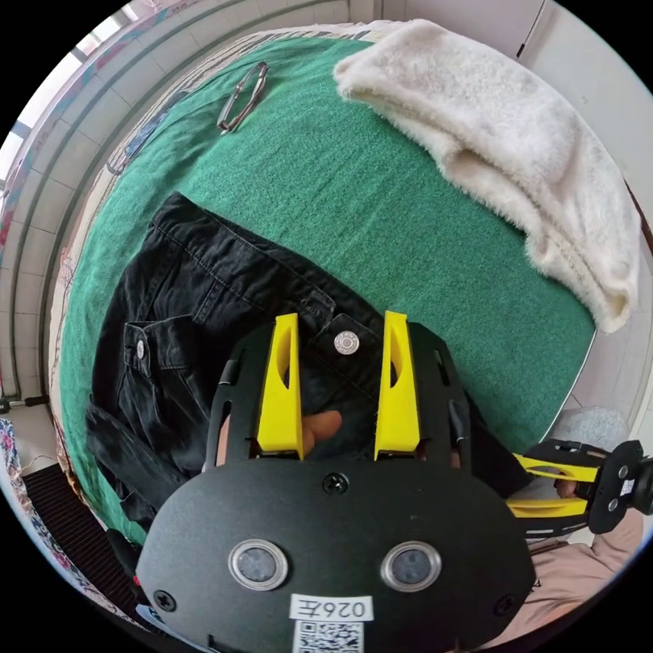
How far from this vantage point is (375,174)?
16.3cm

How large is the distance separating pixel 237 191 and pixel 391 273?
0.552 feet

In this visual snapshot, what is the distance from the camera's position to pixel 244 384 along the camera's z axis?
0.269ft

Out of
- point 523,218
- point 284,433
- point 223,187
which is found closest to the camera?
point 284,433

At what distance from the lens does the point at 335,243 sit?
0.167 metres

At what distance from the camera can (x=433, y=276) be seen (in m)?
0.158

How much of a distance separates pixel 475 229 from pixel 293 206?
6.56 inches

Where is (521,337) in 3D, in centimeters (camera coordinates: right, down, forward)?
(17.8, 1.2, 14.6)

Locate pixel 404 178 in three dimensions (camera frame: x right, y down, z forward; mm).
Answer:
(69, -135, 160)

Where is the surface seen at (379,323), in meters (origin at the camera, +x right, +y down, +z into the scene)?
(0.038, -0.002, 0.151)

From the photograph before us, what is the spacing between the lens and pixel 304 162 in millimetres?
171

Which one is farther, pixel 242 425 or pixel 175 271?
pixel 175 271

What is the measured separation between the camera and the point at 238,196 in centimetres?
17.8

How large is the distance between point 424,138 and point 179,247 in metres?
0.256

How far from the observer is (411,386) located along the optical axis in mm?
78

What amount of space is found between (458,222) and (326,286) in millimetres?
132

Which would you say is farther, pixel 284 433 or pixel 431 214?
pixel 431 214

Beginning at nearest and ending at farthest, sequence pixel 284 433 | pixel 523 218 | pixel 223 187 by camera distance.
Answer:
1. pixel 284 433
2. pixel 523 218
3. pixel 223 187

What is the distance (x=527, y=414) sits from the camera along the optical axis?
144mm

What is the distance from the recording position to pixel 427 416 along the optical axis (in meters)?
0.068

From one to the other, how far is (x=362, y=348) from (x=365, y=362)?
10mm

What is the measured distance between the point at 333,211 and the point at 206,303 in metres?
0.129

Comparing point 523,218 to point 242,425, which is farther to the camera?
point 523,218
